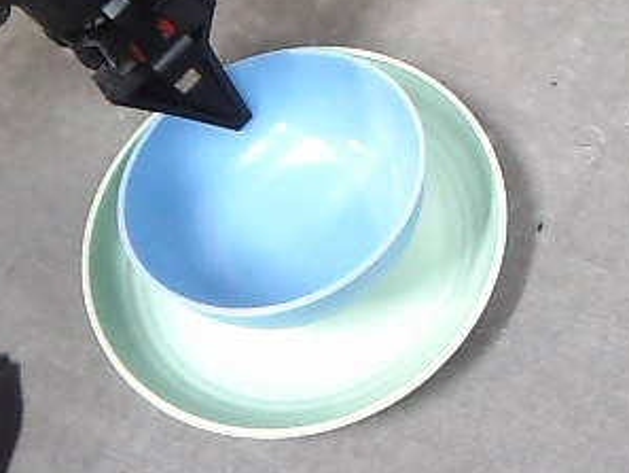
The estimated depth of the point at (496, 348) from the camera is 42.0 cm.
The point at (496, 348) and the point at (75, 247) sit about 21.5 cm from each other.
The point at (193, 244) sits 45.0 cm from the camera.
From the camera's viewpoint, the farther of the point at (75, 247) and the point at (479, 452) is the point at (75, 247).
